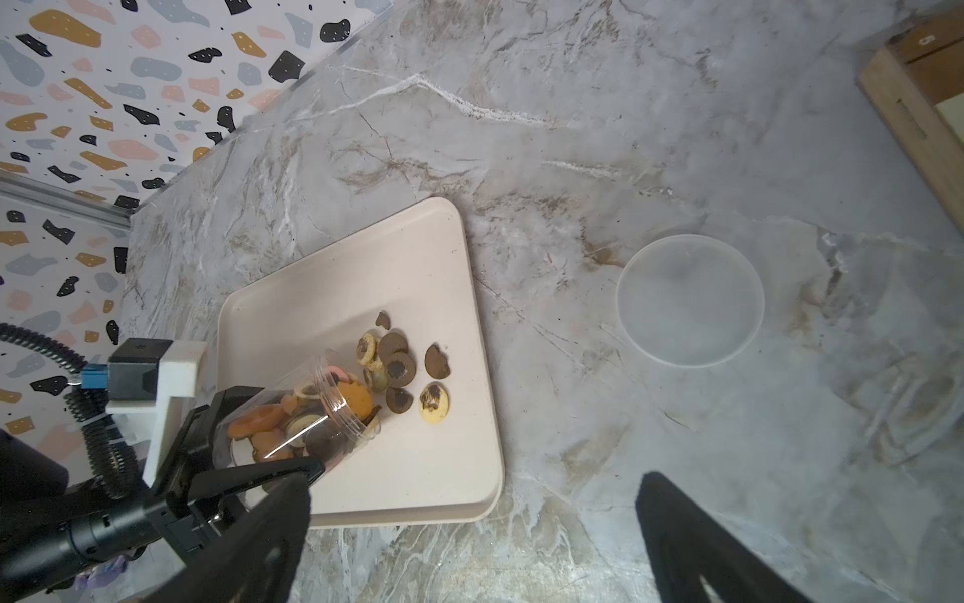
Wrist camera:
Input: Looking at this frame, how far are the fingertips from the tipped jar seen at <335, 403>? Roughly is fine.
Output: 21 centimetres
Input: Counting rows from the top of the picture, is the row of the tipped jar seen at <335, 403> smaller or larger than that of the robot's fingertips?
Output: smaller
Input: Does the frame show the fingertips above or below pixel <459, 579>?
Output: above
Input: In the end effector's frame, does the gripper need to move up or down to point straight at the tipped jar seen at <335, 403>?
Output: down
